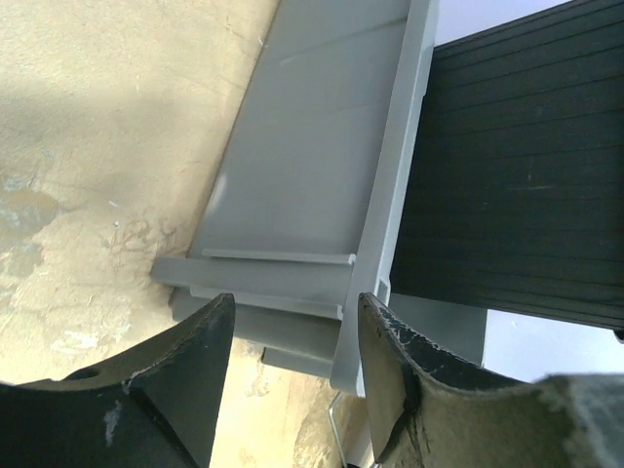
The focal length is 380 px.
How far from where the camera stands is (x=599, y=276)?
20.0 centimetres

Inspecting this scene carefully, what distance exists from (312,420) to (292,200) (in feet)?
0.981

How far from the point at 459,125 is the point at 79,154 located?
242 mm

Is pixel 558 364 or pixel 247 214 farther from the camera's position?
pixel 558 364

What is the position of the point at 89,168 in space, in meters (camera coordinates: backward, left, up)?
(-0.224, 0.136, 0.041)

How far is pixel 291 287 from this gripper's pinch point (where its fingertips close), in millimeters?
55

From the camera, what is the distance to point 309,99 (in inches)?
10.62

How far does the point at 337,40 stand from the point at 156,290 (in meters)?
0.221

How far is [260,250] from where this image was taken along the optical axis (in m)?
0.226

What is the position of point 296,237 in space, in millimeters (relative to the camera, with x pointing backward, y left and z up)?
(-221, 12, 0)

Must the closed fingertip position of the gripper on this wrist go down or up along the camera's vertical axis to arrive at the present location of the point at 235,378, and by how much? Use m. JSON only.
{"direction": "down", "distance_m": 0.097}

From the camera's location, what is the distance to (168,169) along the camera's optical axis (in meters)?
0.268

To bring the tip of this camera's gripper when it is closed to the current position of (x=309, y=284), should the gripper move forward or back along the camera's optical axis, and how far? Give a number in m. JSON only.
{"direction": "forward", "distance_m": 0.049}

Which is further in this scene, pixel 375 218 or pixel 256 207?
pixel 256 207

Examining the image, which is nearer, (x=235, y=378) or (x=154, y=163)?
(x=154, y=163)

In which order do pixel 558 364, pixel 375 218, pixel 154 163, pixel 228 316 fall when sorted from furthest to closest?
pixel 558 364, pixel 154 163, pixel 375 218, pixel 228 316

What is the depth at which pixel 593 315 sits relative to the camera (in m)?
0.204

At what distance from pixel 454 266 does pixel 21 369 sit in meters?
0.253

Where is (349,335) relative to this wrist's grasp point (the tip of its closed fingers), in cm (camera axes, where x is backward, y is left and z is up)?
(-2.2, -2.3, -1.9)

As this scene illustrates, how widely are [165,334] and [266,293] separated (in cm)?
11.0

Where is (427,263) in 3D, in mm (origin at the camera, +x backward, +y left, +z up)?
(-254, -74, -18)

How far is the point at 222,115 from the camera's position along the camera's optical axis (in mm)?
310

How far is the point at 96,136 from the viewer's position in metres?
0.227

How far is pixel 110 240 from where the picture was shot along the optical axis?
9.24 inches

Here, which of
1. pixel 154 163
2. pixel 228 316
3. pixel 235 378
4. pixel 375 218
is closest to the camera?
pixel 228 316

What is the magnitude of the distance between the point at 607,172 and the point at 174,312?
0.910ft

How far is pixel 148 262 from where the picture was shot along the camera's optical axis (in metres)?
0.257
